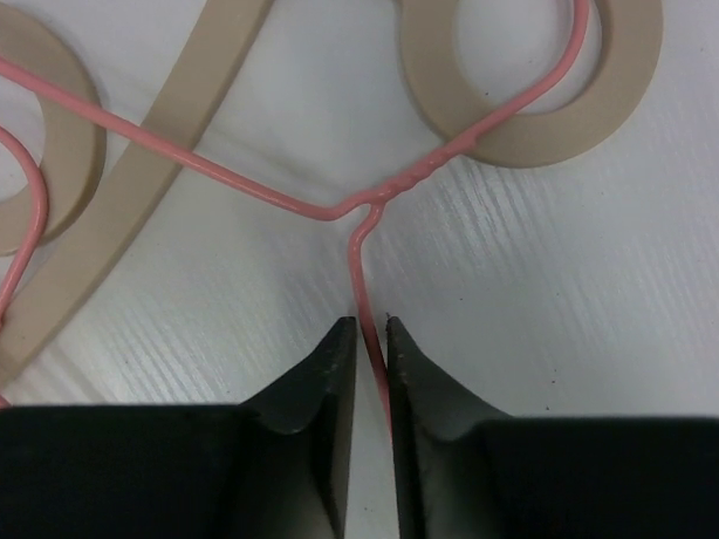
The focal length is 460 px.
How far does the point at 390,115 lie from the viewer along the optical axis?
0.144m

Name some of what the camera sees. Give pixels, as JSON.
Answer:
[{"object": "pink hanger", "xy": [406, 184]}]

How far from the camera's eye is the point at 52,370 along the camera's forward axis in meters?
0.154

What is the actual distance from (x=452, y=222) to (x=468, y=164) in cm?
1.9

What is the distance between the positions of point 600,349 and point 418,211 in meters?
0.077

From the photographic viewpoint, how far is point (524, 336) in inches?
5.93

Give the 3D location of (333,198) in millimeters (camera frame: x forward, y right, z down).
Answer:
(147, -8, -23)

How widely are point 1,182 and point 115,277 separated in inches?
1.82

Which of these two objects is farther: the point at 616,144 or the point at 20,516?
the point at 616,144

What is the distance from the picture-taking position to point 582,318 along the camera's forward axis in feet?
0.491

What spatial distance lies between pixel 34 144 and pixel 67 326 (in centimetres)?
5.9

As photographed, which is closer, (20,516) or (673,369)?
(20,516)

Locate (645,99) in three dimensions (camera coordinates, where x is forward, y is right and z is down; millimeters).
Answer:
(142, 91, -54)

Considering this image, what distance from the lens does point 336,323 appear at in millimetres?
141

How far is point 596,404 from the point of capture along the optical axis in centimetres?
15.3

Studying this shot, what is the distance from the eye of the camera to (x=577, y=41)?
13.8 cm

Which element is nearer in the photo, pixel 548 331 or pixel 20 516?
pixel 20 516

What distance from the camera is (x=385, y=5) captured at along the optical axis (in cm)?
14.0
